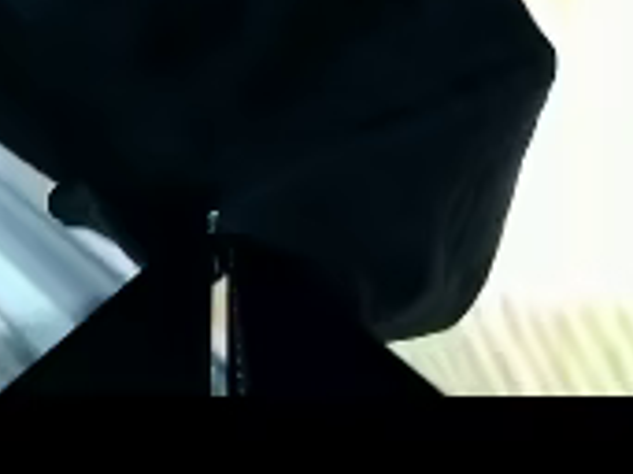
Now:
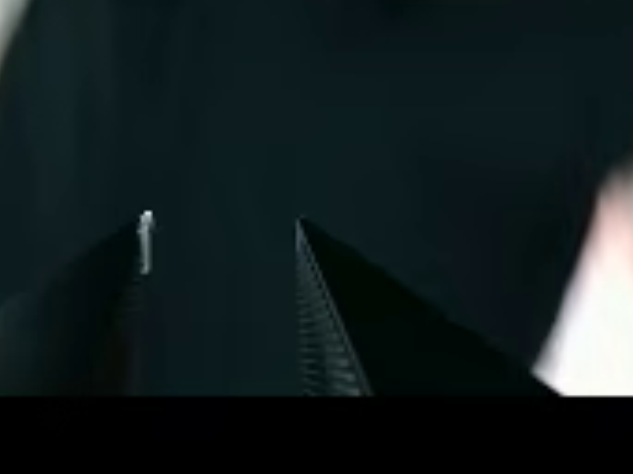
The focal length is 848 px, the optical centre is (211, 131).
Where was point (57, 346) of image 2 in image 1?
on the gripper
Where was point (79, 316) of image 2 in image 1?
on the gripper
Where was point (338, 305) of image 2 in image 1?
on the gripper
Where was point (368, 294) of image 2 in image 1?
on the gripper
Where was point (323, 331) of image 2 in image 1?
on the gripper
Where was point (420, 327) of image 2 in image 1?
on the gripper
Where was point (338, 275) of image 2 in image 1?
on the gripper
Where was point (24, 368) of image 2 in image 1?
on the gripper
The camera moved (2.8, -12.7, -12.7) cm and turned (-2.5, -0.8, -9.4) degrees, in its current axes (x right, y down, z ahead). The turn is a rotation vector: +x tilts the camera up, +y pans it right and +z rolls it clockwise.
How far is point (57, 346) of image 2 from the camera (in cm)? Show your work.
Match in image 1: it moves with the camera, so can't triangulate
Depth ≈ 13.3 cm
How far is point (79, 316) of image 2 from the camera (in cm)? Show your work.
Match in image 1: it moves with the camera, so can't triangulate
Depth ≈ 14.4 cm
